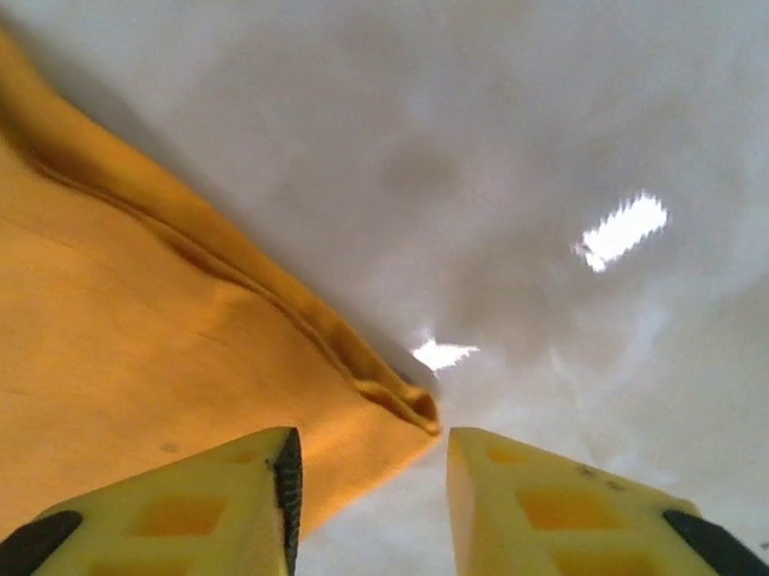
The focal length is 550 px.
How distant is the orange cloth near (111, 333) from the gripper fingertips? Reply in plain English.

Distance is 6.3 cm.

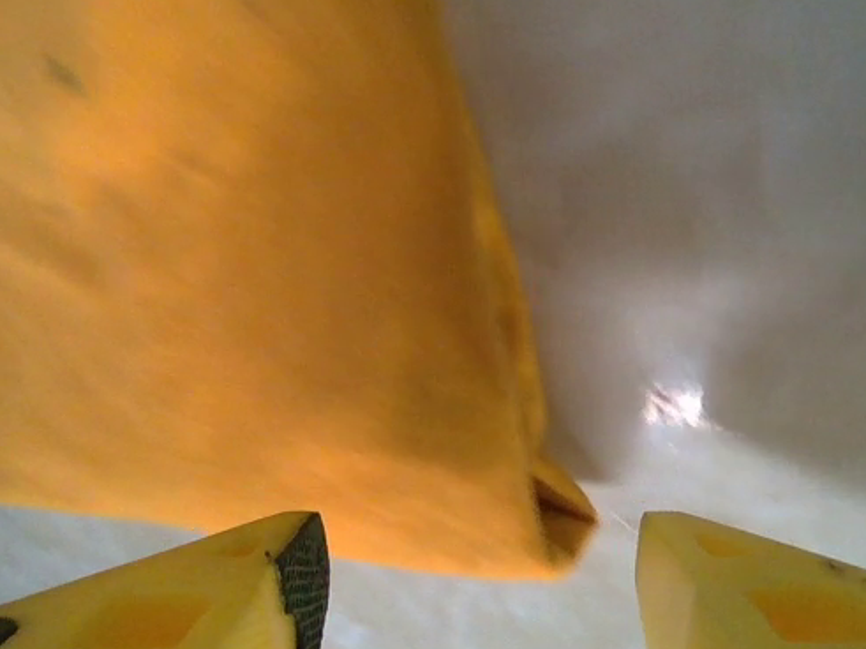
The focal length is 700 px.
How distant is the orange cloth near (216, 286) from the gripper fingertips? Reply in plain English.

Distance is 7.8 cm.

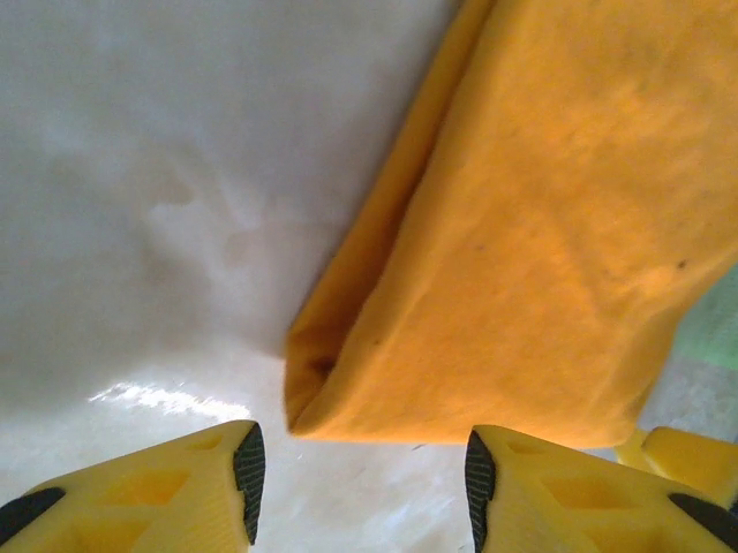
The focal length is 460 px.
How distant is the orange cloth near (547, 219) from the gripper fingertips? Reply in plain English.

Distance is 9.5 cm.

